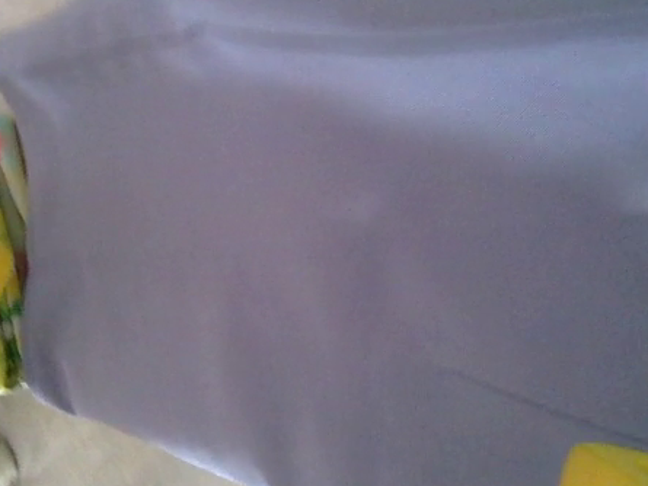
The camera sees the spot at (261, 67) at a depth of 21.4 cm.
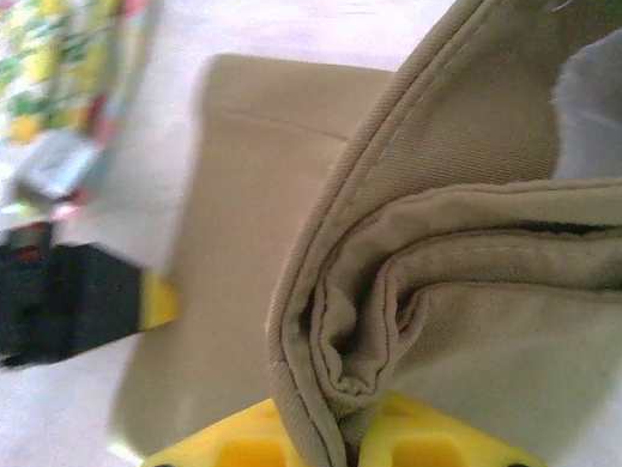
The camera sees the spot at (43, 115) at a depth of 31.3 cm.
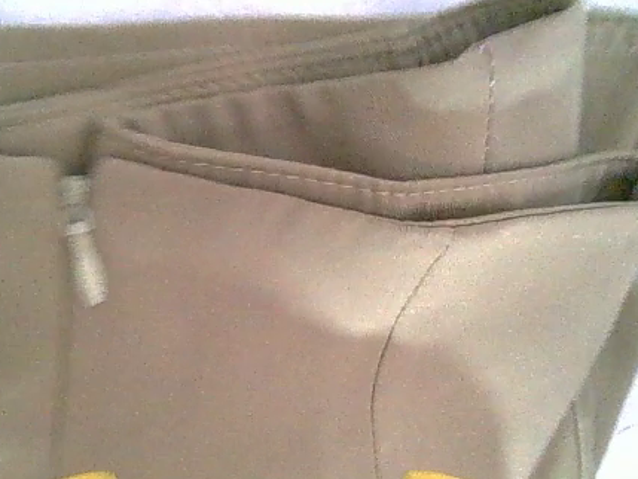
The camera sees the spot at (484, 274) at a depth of 14.7 cm.
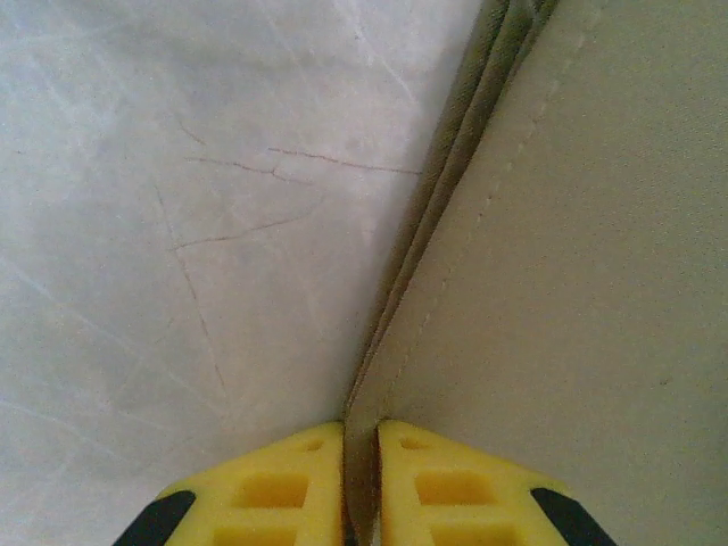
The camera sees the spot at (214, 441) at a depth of 8.2 cm.
